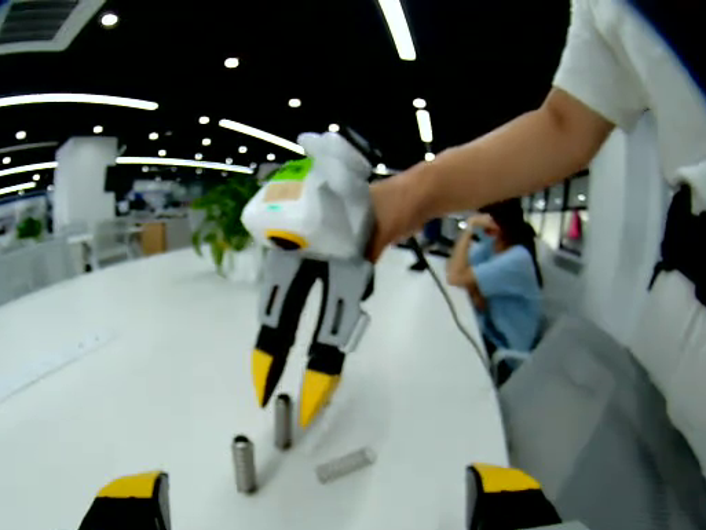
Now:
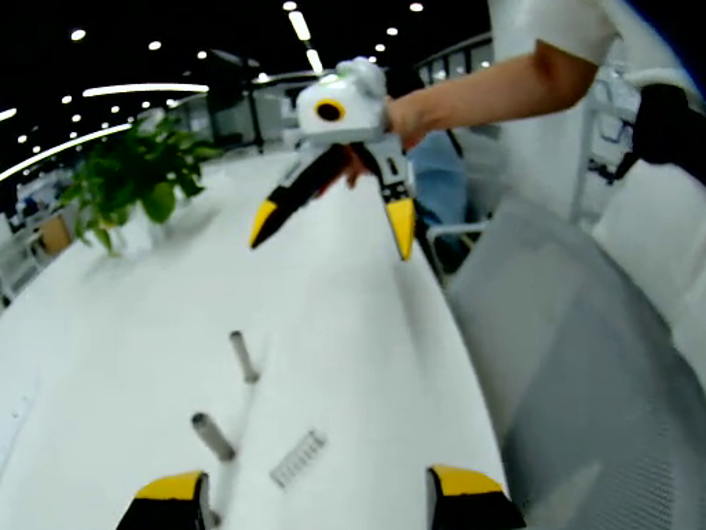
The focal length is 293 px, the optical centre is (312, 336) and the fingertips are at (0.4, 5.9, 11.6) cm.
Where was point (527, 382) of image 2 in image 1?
[561, 484]
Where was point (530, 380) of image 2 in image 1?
[563, 483]
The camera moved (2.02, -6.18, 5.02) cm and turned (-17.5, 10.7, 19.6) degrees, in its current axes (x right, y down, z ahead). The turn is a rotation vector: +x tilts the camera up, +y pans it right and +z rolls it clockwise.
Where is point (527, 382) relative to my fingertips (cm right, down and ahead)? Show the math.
Match in image 1: (561, 484)
Lens distortion: too large to triangulate
Depth by eye: about 21.4 cm
Right of the camera: about 19.8 cm
Down from the camera: about 4.1 cm
Offset = (right, down, depth) - fingertips = (19.8, 4.1, 21.4) - (0.4, 5.9, 11.6) = (19.4, -1.8, 9.8) cm
Would closing now pinch that exact spot? no
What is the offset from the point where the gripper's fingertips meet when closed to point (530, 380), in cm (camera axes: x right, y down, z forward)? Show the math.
Match in image 1: (563, 483)
Lens distortion: too large to triangulate
Depth by eye: about 21.2 cm
Right of the camera: about 20.0 cm
Down from the camera: about 4.0 cm
Offset = (right, down, depth) - fingertips = (20.0, 4.0, 21.2) - (0.4, 5.9, 11.6) = (19.6, -1.9, 9.6) cm
Would closing now pinch that exact spot? no
